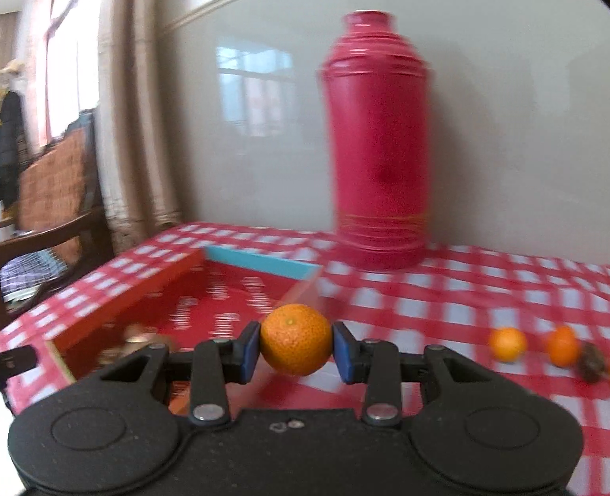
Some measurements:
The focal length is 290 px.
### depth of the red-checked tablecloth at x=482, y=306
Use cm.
29.4 cm

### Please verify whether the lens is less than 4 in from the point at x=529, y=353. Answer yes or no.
no

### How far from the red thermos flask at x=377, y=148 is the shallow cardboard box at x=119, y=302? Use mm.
339 mm

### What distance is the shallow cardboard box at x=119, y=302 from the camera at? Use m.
0.265 m

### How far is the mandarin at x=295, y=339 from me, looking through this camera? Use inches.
4.5 in

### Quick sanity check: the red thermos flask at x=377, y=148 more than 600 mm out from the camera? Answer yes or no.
no

